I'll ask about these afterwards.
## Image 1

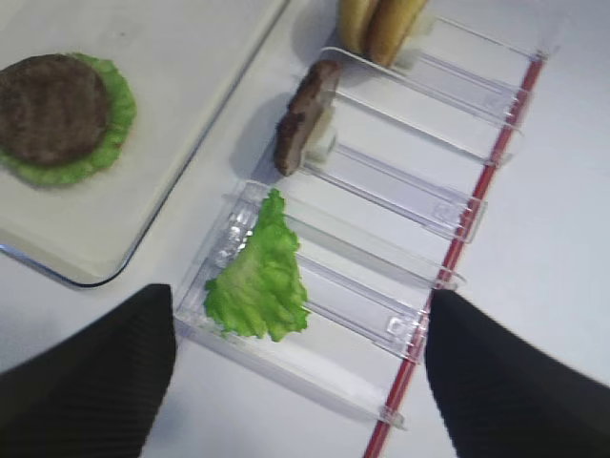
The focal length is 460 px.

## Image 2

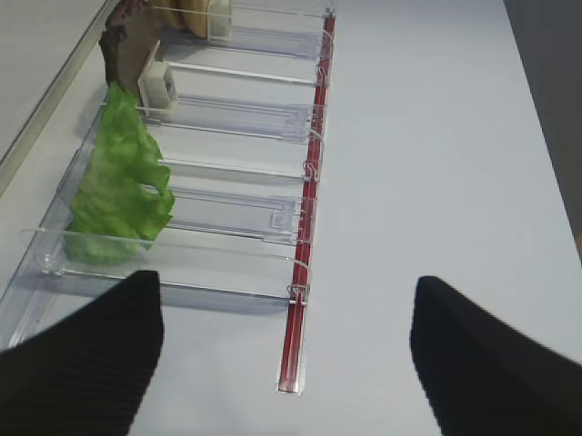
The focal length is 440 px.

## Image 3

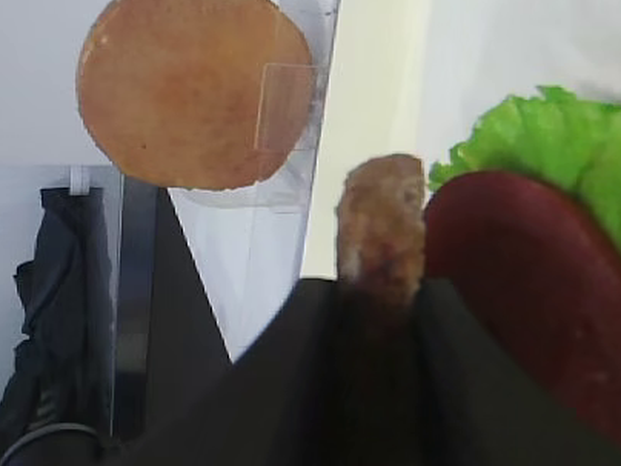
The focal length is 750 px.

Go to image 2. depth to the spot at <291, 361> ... 10.8 inches
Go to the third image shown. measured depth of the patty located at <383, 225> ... 4.5 inches
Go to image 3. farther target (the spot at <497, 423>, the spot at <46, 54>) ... The spot at <46, 54>
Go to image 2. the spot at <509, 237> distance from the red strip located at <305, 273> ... 6.3 inches
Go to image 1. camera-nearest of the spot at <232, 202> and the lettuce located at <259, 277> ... The lettuce located at <259, 277>
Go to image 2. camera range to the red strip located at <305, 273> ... 12.2 inches
